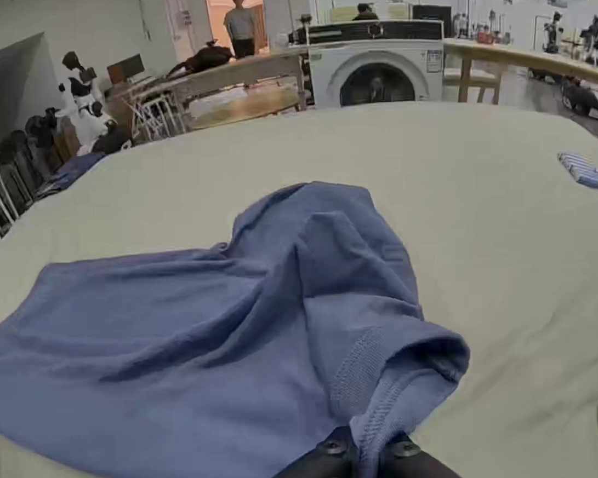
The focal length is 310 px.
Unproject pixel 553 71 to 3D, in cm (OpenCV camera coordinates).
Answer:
(110.8, -87.5, 100.6)

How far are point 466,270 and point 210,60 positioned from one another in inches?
67.51

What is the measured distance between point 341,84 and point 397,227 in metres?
1.203

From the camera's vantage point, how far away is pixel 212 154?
76.0 cm

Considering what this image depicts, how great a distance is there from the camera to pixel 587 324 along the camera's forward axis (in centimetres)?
20.6

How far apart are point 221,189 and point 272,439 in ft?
1.581

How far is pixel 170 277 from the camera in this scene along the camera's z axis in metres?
0.376

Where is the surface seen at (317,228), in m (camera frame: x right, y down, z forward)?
(0.018, -0.011, 0.303)

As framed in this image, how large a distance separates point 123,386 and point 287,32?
651.0cm

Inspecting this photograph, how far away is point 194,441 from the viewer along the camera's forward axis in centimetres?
20.3

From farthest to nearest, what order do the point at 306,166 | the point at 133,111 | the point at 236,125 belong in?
the point at 133,111
the point at 236,125
the point at 306,166

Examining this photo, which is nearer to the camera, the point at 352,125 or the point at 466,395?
the point at 466,395

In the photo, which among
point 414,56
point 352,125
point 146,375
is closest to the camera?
point 146,375

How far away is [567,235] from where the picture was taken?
31.0cm

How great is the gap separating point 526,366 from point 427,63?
54.38 inches

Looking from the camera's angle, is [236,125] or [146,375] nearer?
[146,375]

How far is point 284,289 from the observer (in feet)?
0.945

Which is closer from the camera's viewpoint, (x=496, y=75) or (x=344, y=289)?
(x=344, y=289)

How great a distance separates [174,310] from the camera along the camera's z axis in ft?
1.082

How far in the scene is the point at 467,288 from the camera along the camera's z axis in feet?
0.914

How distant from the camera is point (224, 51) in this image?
152.9cm

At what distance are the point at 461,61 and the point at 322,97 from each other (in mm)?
664

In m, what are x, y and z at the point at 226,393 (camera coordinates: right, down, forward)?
(-0.062, 0.118, 0.223)
